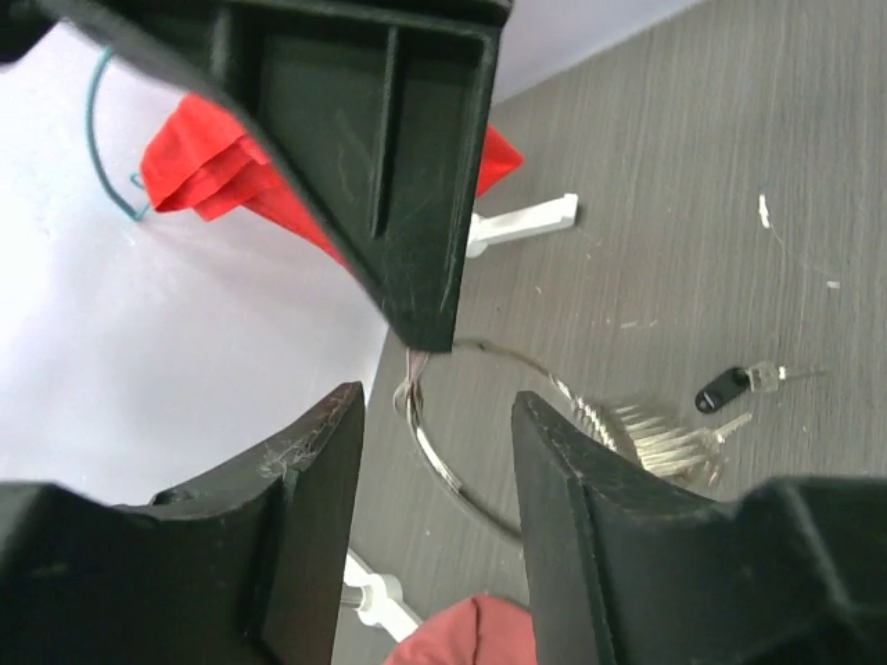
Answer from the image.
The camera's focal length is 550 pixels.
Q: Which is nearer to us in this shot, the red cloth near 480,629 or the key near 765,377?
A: The key.
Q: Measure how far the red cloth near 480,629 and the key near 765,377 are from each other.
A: 0.325 m.
